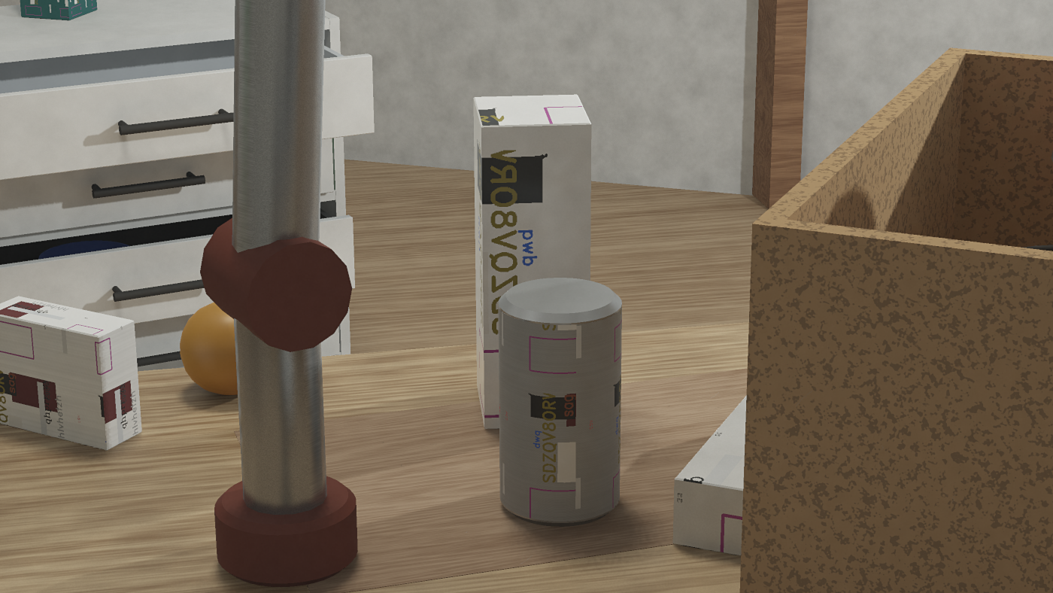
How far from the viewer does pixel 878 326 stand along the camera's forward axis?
2.901ft

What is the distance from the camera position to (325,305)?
1.01 metres

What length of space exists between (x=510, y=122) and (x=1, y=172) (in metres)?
1.30

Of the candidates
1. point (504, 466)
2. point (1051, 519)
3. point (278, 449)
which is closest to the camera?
point (1051, 519)

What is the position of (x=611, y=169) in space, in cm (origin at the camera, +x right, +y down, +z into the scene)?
(16.5, -24.5, 400.8)

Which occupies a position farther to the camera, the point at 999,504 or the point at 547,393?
the point at 547,393

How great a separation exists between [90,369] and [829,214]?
46.7cm

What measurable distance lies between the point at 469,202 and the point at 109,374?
2.71 m

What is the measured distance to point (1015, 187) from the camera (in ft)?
4.00

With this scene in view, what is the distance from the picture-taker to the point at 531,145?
1.19 m

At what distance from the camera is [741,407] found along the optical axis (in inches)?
46.19

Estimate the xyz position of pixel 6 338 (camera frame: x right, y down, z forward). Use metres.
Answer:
(-0.309, 0.025, 1.229)

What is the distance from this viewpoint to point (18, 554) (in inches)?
42.83

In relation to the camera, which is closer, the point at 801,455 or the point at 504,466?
the point at 801,455

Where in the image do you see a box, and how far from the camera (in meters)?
(68, 373), 1.212 meters

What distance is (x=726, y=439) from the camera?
3.706ft

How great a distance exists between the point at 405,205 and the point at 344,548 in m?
2.84

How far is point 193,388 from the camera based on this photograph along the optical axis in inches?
51.50
